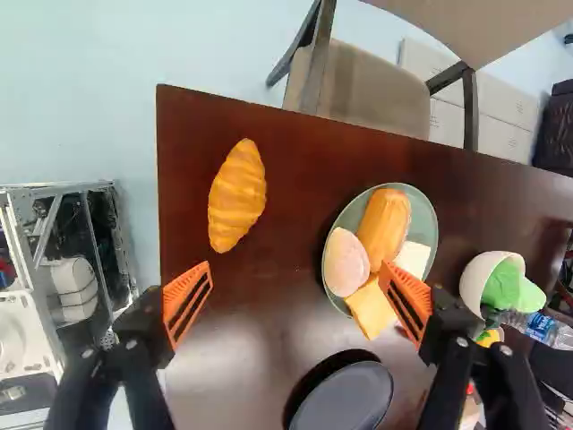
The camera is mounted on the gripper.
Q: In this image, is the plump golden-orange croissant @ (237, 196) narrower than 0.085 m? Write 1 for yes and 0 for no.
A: 1
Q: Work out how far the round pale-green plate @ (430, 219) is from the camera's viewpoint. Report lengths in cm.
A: 40.9 cm.
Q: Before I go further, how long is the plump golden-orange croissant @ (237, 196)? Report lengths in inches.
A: 4.9 in.
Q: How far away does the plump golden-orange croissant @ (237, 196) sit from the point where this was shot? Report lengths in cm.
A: 24.8 cm.
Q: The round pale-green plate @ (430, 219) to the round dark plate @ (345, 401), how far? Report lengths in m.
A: 0.424 m.
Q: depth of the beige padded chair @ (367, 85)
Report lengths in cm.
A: 62.6 cm.
